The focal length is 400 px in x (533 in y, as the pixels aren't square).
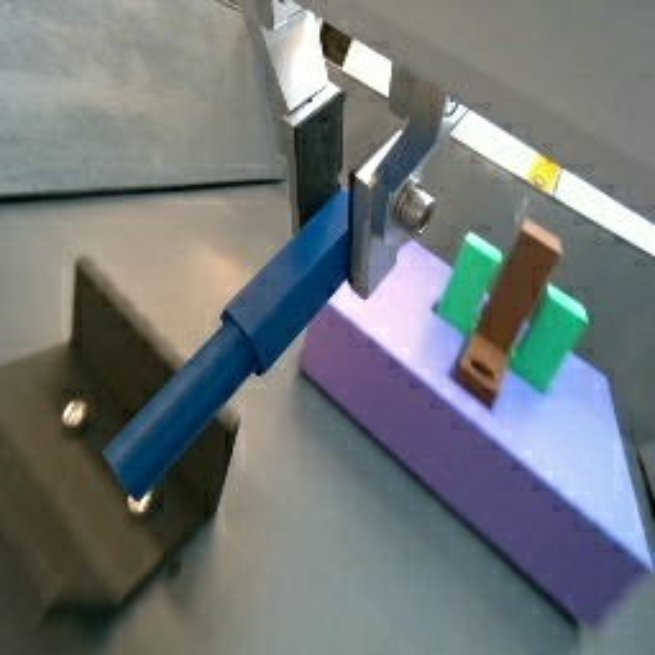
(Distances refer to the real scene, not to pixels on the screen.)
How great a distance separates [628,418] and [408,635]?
1.350 feet

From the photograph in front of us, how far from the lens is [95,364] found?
8.87 inches

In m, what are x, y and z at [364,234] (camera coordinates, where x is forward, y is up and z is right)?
(0.125, 0.022, 0.014)

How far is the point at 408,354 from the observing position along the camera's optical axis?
279 mm

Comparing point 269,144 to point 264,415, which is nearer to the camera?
point 264,415

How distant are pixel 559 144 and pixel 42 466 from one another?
21.2cm

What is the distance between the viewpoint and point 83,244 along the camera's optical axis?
319 mm

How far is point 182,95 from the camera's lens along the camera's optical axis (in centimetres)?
48.1

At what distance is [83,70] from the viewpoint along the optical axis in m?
0.381

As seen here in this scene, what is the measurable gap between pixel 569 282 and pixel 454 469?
12.86 inches

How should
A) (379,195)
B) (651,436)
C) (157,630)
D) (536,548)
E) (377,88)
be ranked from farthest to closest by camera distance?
(377,88) > (651,436) > (536,548) > (157,630) > (379,195)

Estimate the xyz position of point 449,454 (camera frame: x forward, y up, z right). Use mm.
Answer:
(263, -63, 85)

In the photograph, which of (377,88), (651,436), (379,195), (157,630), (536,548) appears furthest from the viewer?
(377,88)

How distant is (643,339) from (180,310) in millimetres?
502

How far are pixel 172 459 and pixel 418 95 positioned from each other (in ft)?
0.348

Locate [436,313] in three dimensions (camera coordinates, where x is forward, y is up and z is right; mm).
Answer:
(350, 9, 102)

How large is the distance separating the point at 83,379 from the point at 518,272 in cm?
29.7

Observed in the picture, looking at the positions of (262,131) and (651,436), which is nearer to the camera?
(651,436)

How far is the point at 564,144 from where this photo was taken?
0.196ft

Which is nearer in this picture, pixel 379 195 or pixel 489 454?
pixel 379 195

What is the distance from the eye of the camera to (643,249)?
0.489m

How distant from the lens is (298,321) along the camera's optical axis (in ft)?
0.434

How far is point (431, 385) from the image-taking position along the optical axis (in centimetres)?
26.2
